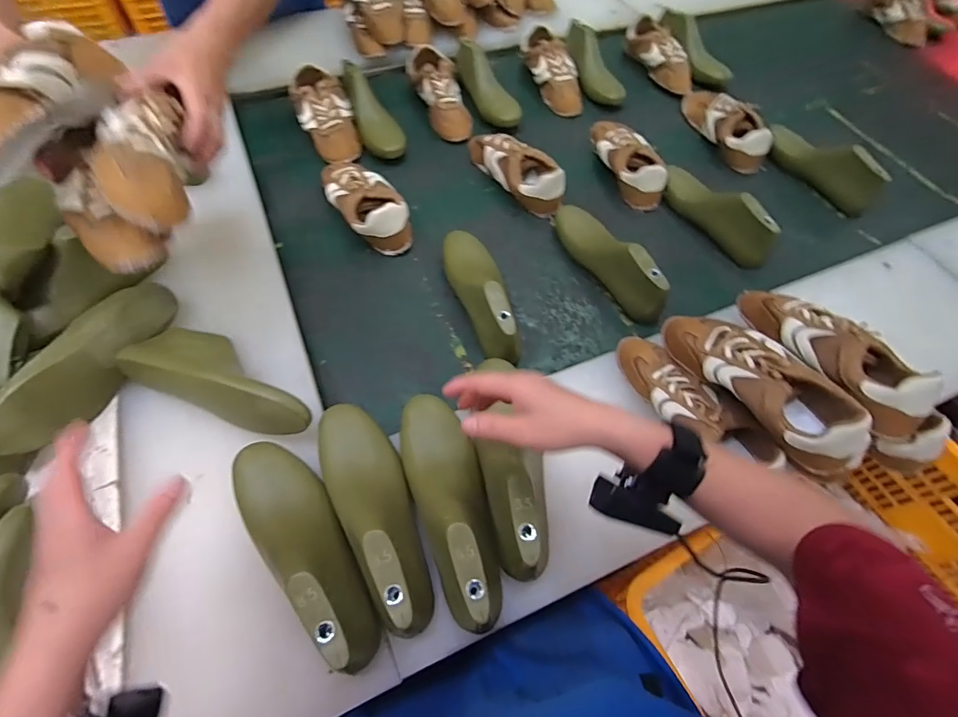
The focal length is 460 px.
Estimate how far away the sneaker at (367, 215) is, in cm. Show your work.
Edges: (327, 165), (410, 248)
True size parallel to the image plane: about 20.2 cm
Apparent size = sqrt((410 - 327)^2 + (248 - 165)^2) = 117 px
Distance = focal length * true size / apparent size = 460 * 20.2 / 117 = 79.4 cm
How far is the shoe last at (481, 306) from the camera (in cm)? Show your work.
Edges: (451, 231), (517, 363)
True size parallel to the image plane: about 22.4 cm
Apparent size = sqrt((517 - 451)^2 + (363 - 231)^2) = 148 px
Distance = focal length * true size / apparent size = 460 * 22.4 / 148 = 69.6 cm
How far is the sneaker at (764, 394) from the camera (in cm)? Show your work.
Edges: (672, 317), (856, 468)
True size parallel to the image plane: about 28.0 cm
Apparent size = sqrt((856 - 672)^2 + (468 - 317)^2) = 238 px
Distance = focal length * true size / apparent size = 460 * 28.0 / 238 = 54.1 cm
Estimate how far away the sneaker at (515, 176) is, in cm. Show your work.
Edges: (472, 137), (556, 210)
True size parallel to the image plane: about 20.7 cm
Apparent size = sqrt((556 - 472)^2 + (210 - 137)^2) = 111 px
Distance = focal length * true size / apparent size = 460 * 20.7 / 111 = 85.8 cm
